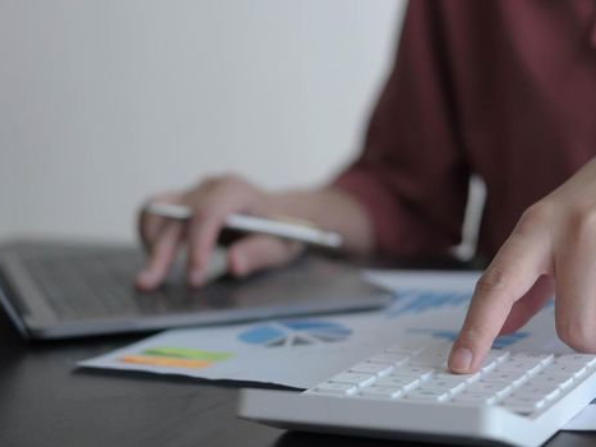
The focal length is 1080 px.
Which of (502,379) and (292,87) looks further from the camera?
(292,87)

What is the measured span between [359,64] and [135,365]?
236 cm

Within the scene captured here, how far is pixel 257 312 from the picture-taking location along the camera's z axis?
2.62 feet

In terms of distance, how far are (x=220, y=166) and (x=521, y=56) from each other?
6.10 ft

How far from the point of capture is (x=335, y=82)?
2950 mm

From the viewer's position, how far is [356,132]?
3.00 metres

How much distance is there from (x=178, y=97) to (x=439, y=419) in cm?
244

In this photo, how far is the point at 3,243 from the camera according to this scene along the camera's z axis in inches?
51.5

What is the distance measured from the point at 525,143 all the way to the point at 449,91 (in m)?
0.17

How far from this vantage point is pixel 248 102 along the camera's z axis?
2.88 meters

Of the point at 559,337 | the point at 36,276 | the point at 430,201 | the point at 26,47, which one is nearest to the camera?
the point at 559,337

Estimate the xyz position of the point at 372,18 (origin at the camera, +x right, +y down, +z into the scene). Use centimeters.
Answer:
(20, -55, 292)

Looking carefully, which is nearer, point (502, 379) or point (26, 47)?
point (502, 379)

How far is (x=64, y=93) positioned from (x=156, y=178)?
1.07 ft

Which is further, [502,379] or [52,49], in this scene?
[52,49]

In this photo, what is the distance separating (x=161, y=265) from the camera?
931mm

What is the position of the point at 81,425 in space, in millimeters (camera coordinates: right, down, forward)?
(-111, 103, 553)

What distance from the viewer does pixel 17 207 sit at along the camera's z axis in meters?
2.76

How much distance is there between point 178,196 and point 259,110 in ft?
6.16

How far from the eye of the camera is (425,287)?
91 cm

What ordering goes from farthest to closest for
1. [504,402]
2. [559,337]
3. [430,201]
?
[430,201] → [559,337] → [504,402]

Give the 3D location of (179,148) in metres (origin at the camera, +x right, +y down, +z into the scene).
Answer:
(-0.31, -0.20, 2.87)

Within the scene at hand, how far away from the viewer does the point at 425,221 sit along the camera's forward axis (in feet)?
4.24
